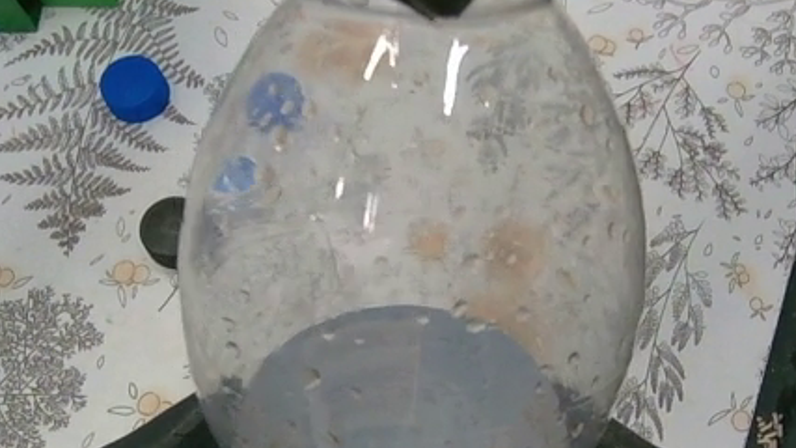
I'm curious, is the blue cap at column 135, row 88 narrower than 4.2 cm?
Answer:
Yes.
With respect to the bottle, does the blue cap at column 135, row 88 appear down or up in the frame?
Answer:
up
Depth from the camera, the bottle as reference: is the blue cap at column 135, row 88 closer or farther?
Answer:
farther
